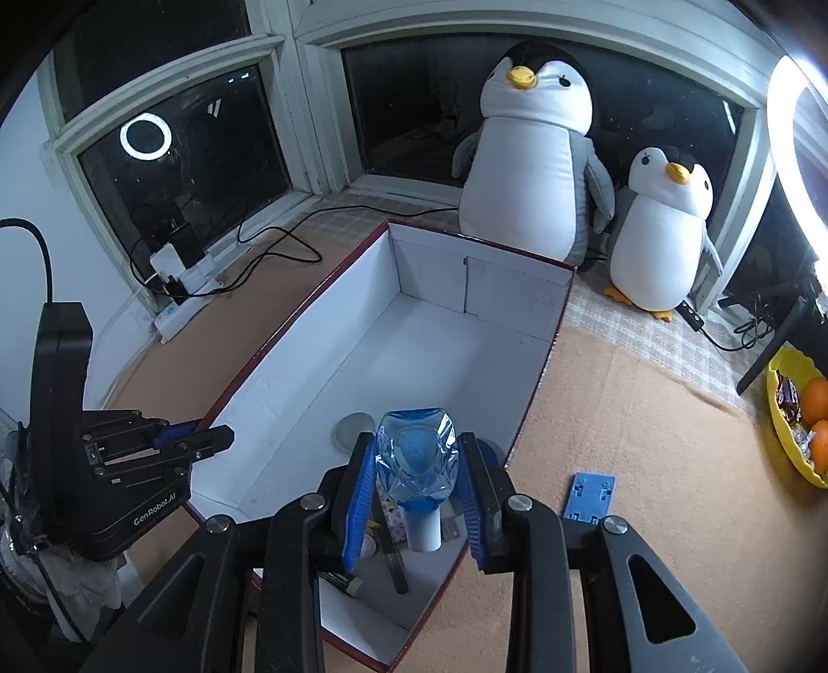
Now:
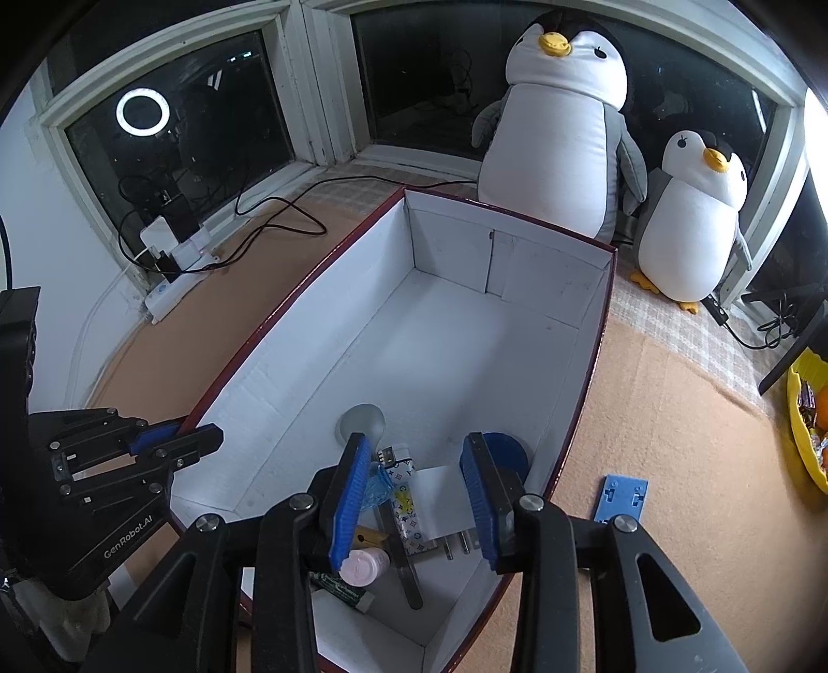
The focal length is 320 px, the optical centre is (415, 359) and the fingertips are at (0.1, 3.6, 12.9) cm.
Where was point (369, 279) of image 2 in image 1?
[359, 303]
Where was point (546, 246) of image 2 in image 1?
[512, 268]
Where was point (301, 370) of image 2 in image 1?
[300, 383]
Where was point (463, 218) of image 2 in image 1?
[440, 247]
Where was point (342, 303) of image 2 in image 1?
[335, 325]
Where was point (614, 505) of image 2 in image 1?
[583, 500]
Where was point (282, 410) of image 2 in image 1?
[283, 418]
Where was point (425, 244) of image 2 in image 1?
[408, 271]
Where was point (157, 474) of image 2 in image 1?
[180, 462]
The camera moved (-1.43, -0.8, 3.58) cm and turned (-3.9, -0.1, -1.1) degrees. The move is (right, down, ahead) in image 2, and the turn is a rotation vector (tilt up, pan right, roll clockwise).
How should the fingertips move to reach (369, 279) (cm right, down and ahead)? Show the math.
Match in image 1: (359, 303)
Lens distortion: small
Without the rotation = (359, 303) rotated by (3.9, 0.1, 1.1) degrees = (360, 279)
Parallax in x = 360 - 369 = -9 px, too small to triangulate
Depth ≈ 27.0 cm
Right of the camera ≈ -4.0 cm
Down from the camera ≈ -6.9 cm
From the fingertips = (right, down, depth) - fingertips = (-4.0, -6.9, 27.0) - (0.1, 3.6, 12.9) = (-4.1, -10.5, 14.1) cm
Is that point where the fingertips would close? no
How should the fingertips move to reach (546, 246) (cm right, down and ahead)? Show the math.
Match in image 1: (512, 268)
Lens distortion: too large to triangulate
Depth ≈ 22.9 cm
Right of the camera ≈ 10.4 cm
Down from the camera ≈ -9.1 cm
From the fingertips = (right, down, depth) - fingertips = (10.4, -9.1, 22.9) - (0.1, 3.6, 12.9) = (10.3, -12.7, 10.0) cm
Is that point where the fingertips would close? no
